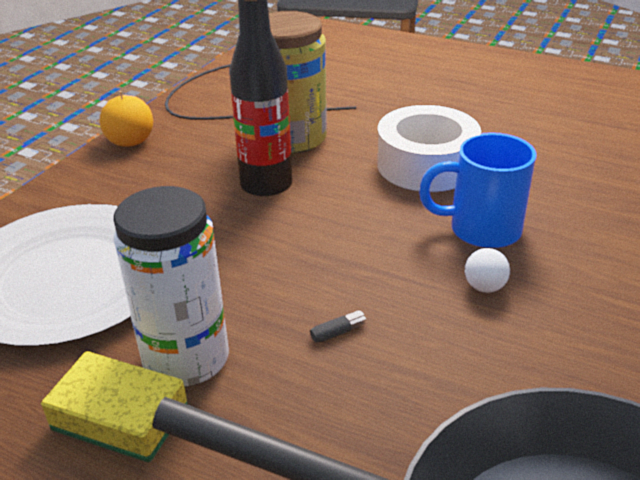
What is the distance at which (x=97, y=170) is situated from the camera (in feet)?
2.869

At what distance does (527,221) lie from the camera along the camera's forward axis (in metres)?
0.774

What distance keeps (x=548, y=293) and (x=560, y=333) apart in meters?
0.053

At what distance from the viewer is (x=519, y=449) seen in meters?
0.533

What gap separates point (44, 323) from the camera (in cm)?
65.1

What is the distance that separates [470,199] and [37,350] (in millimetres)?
420

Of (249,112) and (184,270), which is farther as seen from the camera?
(249,112)

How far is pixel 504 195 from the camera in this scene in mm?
702

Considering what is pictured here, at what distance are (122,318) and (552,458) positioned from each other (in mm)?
368

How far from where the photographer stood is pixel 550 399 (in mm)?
530

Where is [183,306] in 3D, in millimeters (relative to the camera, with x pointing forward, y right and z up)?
(544, -101, -49)

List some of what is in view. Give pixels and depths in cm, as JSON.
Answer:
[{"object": "ball", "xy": [487, 270], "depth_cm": 66.0}, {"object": "sponge", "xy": [111, 405], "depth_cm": 54.4}]

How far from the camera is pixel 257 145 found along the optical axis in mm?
784

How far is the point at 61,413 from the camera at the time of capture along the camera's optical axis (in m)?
0.545

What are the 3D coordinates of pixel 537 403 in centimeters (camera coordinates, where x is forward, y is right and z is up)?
(53.0, 15.6, -11.7)

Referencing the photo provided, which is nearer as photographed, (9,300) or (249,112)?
(9,300)

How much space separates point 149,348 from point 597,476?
1.122ft
